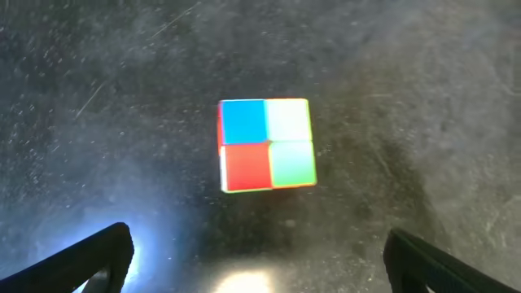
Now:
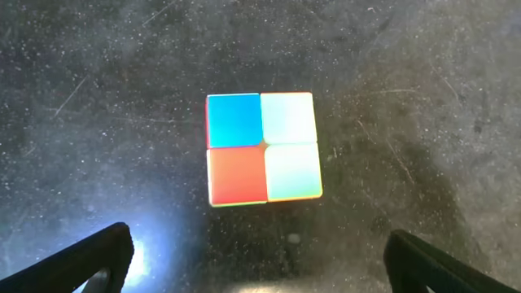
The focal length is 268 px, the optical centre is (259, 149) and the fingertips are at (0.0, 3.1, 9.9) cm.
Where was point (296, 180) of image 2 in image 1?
[295, 170]
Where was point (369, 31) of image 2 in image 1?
[353, 43]
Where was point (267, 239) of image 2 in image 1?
[267, 224]
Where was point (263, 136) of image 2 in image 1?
[267, 135]
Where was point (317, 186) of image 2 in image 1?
[312, 176]
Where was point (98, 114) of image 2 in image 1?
[116, 115]
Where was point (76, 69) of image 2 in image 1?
[95, 75]
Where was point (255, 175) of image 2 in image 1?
[261, 167]
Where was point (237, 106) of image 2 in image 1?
[245, 110]
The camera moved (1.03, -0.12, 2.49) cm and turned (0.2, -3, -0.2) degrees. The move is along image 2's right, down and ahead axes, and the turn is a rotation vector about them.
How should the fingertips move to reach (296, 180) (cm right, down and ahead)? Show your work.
Same point in image 1: (295, 170)
Lens distortion: small
With the camera's turn undone = (295, 170) rotated by (-0.2, 3, 0.2) degrees = (309, 171)
Disparity in x = 309 - 296 = 13 px
Pixels from centre = 309 - 259 = 50 px
Depth = (focal length * move right - pixels from centre * move ahead) / disparity = (268 * 1.03 - 50 * 2.49) / 13 = (276.04 - 124.5) / 13 = 151.54 / 13 = 11.7 cm
Right of the camera = (x - centre x) * depth / focal length = (296 - 259) * 11.7 / 268 = 1.6 cm
Down from the camera = (y - centre y) * depth / focal length = (180 - 149) * 11.7 / 268 = 1.4 cm
Offset = (right, down, depth) - fingertips = (1.6, 1.4, 11.7) - (0.0, 3.1, 9.9) = (1.6, -1.7, 1.8) cm
Would the fingertips close on that exact spot? no
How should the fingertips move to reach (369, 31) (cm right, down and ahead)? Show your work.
Same point in image 1: (353, 43)
Lens distortion: small, but there's too little parallax to triangulate reliably
Depth by eye: about 19.0 cm
Right of the camera = (x - centre x) * depth / focal length = (369 - 259) * 19.0 / 268 = 7.8 cm
Down from the camera = (y - centre y) * depth / focal length = (31 - 149) * 19.0 / 268 = -8.4 cm
Offset = (right, down, depth) - fingertips = (7.8, -8.4, 19.0) - (0.0, 3.1, 9.9) = (7.8, -11.5, 9.1) cm
Would the fingertips close on that exact spot? no
